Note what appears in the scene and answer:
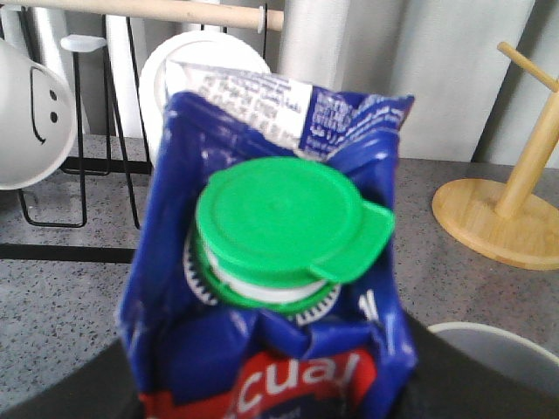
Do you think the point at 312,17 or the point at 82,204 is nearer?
the point at 82,204

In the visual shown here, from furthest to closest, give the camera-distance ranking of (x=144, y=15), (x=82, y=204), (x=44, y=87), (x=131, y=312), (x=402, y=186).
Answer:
1. (x=402, y=186)
2. (x=82, y=204)
3. (x=144, y=15)
4. (x=44, y=87)
5. (x=131, y=312)

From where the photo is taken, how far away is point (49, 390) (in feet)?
0.22

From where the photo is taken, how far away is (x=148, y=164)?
0.43m

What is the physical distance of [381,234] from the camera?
0.232 feet

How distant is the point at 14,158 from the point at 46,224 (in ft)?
0.33

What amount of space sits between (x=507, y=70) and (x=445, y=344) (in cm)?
44.5

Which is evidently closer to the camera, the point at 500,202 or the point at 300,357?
the point at 300,357

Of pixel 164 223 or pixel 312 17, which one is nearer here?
pixel 164 223

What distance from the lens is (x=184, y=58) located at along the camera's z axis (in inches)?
9.32

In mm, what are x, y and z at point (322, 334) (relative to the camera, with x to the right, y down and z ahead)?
(7, 24, 70)

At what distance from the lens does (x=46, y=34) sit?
1.340 feet

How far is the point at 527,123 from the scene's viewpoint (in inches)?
18.86

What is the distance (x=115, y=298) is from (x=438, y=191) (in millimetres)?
313

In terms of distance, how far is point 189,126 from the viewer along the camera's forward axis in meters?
0.08

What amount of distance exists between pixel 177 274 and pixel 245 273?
0.01 m

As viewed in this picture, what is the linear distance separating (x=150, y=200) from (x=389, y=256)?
4.1 cm

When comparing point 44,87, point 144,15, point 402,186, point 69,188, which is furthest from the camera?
point 402,186

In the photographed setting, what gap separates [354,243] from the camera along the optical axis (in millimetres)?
69

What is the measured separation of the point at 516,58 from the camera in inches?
12.84

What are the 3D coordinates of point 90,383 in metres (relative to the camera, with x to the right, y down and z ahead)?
(-0.030, 0.031, 0.068)

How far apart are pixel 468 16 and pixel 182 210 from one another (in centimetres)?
43.6

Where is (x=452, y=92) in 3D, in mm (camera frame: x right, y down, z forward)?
(187, -107, 467)
